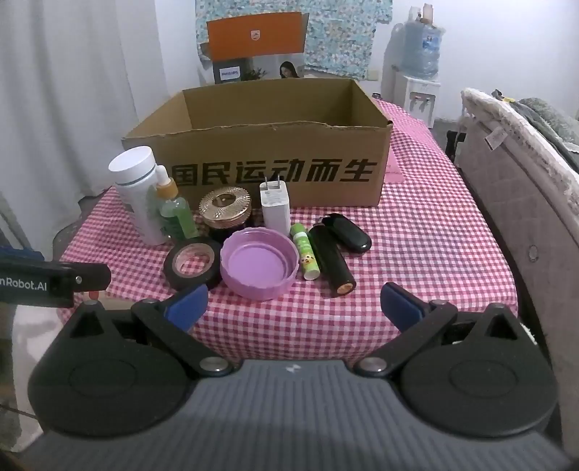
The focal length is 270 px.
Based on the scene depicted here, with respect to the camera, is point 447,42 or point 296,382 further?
point 447,42

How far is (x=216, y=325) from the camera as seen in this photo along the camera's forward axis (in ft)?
0.724

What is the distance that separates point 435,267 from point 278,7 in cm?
192.8

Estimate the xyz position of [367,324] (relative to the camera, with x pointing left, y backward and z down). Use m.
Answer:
(-0.065, -0.217, 0.088)

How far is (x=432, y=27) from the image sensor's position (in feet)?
3.932

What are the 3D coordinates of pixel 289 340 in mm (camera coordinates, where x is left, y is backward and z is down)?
(3, -218, 101)

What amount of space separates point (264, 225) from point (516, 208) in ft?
1.925

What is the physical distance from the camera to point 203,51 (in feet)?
3.518

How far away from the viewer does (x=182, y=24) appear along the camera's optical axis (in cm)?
128.5

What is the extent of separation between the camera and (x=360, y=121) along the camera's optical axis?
0.383m

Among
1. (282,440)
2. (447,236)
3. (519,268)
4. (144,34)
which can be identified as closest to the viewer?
(282,440)

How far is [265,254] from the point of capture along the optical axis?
0.875ft

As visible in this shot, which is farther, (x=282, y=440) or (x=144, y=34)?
(x=144, y=34)

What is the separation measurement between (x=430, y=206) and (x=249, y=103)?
1.120 ft

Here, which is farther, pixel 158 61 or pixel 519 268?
pixel 158 61

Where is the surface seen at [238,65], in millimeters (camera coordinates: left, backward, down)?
(262, -1107, -759)

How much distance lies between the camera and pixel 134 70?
3.870 ft

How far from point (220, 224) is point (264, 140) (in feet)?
0.310

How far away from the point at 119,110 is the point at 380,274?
147.8 centimetres

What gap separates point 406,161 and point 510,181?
356mm

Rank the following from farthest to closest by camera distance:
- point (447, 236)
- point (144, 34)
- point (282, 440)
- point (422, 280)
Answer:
1. point (144, 34)
2. point (447, 236)
3. point (422, 280)
4. point (282, 440)

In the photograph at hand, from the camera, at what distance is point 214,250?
0.260 metres

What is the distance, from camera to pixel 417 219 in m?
0.305
